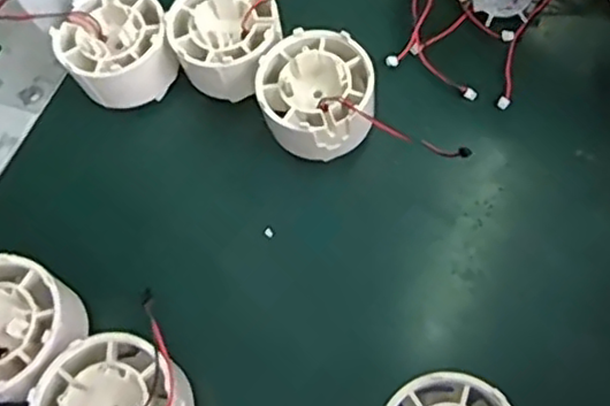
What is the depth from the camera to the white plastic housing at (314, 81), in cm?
32.2
